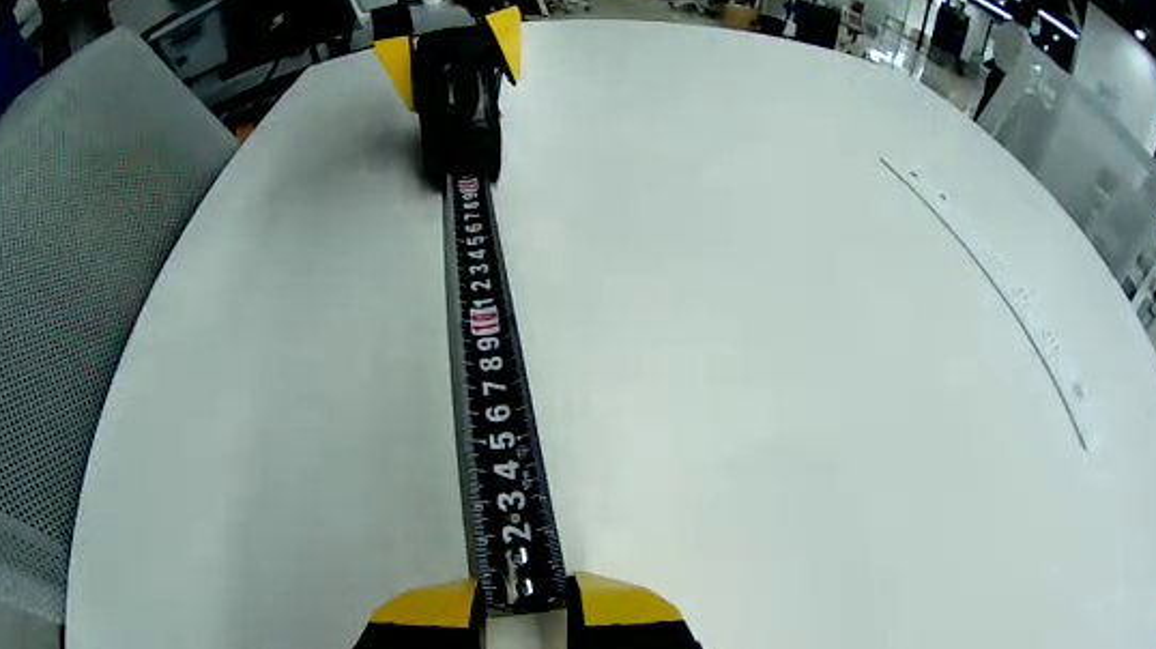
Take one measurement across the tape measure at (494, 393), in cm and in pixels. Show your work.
Actual size: about 2.5 cm
Edge pixels: (454, 402), (528, 387)
Size in pixels = sqrt((528 - 454)^2 + (402 - 387)^2) = 76 px
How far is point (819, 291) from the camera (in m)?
0.192
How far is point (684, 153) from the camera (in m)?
0.268
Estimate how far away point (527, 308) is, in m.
0.195
